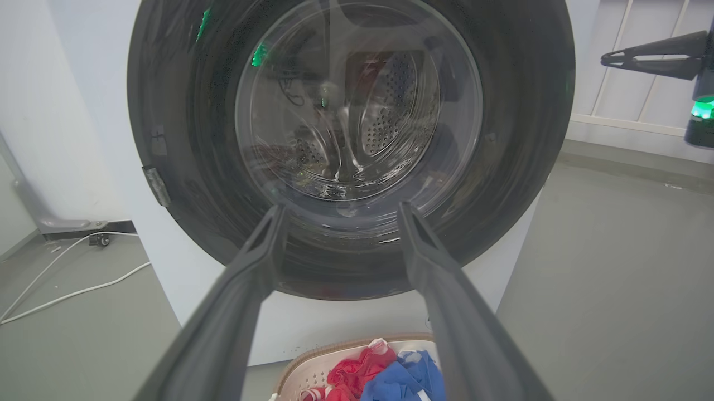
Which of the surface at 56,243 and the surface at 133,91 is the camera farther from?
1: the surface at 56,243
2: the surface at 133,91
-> 1
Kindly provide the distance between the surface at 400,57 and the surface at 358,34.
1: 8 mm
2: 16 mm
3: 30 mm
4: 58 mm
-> 4
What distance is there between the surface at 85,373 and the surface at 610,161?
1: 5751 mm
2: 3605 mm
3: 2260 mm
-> 3
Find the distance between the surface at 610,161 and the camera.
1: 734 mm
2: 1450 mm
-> 2
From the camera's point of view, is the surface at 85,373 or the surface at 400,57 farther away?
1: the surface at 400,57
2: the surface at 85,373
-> 2
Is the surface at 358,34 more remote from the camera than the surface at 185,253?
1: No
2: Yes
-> 1
